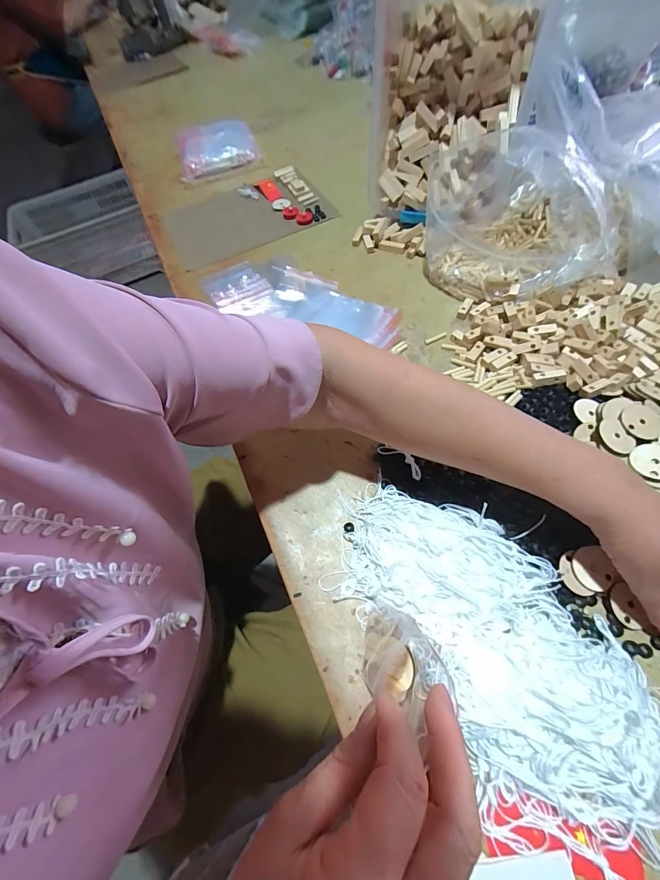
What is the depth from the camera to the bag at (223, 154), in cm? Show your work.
Edge pixels: (179, 157), (254, 137)
True span parallel to the image plane ≈ 16.7 cm
Apparent span = sqrt((254 - 179)^2 + (157 - 137)^2) = 78 px
Focal length ≈ 340 px
Depth = focal length * true span / apparent span = 340 * 16.7 / 78 = 72.8 cm
